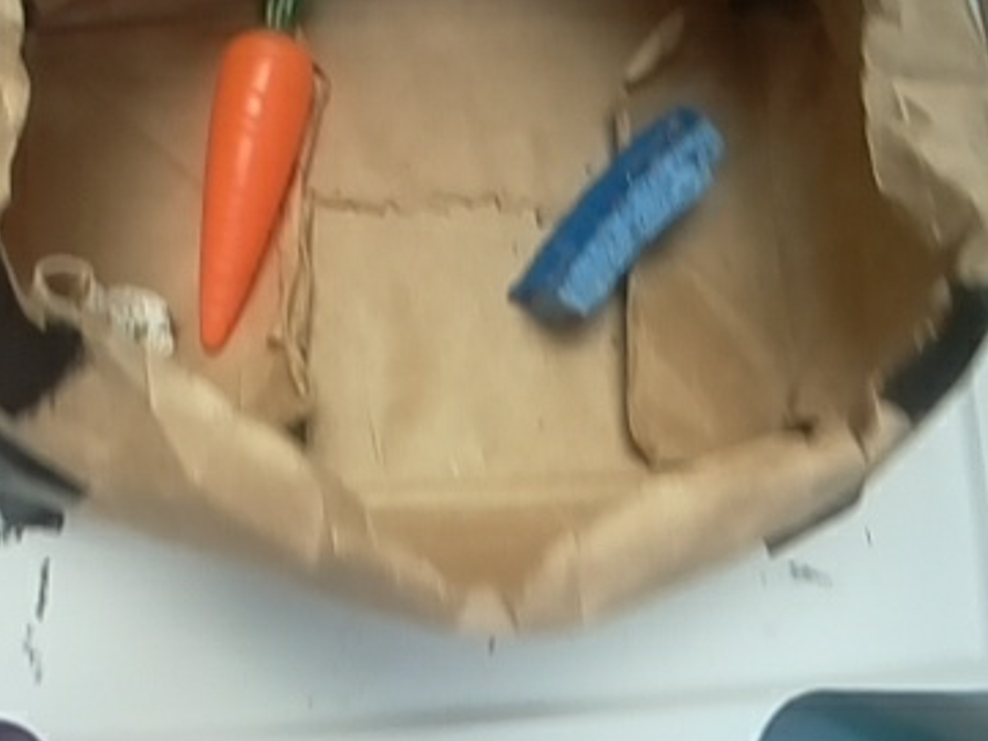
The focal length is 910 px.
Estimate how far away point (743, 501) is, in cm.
16.2
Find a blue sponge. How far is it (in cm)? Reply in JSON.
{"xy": [660, 173], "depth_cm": 26.1}
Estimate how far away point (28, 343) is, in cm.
16.0
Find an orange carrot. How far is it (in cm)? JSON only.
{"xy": [261, 118], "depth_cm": 26.7}
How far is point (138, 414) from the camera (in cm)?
16.2
